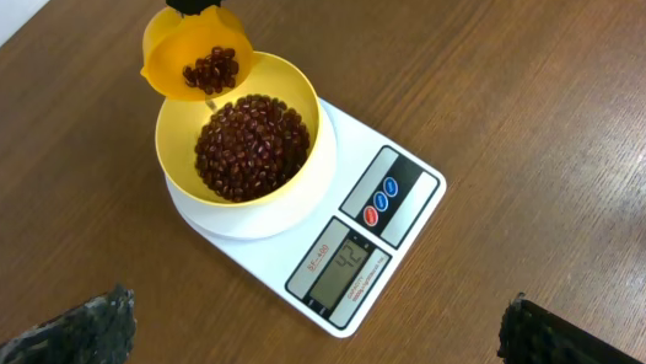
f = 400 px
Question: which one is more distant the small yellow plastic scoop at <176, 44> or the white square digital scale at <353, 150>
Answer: white square digital scale

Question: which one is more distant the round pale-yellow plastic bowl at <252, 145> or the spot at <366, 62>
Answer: spot at <366, 62>

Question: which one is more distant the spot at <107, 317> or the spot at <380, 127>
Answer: spot at <380, 127>

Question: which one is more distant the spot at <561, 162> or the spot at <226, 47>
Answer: spot at <561, 162>

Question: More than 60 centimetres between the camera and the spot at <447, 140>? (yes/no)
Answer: no

